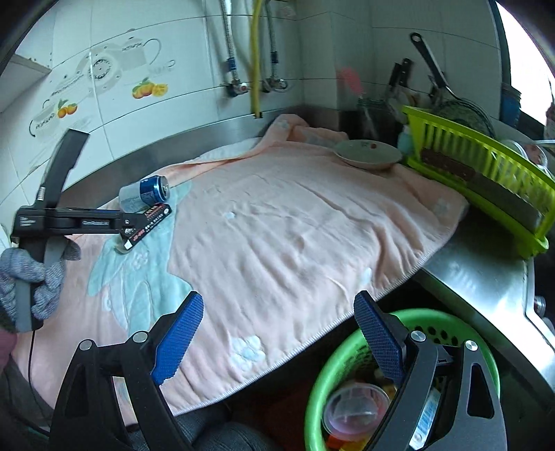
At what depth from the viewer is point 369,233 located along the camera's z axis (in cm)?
28.8

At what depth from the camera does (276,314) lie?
0.702ft

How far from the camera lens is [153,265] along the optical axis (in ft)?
0.924

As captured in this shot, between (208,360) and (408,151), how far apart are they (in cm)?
59.7

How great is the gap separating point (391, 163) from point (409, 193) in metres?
0.112

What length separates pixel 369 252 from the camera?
269 millimetres

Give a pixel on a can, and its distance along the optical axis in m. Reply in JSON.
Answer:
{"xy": [146, 193], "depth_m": 0.374}

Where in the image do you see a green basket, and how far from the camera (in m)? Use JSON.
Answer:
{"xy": [331, 370], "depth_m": 0.190}

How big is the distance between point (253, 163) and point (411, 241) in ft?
1.353

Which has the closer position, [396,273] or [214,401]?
[214,401]

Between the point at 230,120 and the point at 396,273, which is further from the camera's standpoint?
the point at 230,120

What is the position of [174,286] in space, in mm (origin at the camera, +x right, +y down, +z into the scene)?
(-134, 65, 251)

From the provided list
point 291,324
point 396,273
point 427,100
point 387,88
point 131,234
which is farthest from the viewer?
point 387,88

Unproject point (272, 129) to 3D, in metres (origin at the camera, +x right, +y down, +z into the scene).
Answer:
(-0.015, -0.326, 0.599)

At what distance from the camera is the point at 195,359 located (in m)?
0.177

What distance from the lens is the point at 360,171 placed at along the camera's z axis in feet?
1.435

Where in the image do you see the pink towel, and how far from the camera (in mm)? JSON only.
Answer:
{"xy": [295, 226], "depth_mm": 320}

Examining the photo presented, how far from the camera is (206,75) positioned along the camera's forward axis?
1.481 feet

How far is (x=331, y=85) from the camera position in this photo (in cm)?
53.5

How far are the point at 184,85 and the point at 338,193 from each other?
0.497 meters

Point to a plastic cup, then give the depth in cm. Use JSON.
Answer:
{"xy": [354, 406], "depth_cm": 20.1}
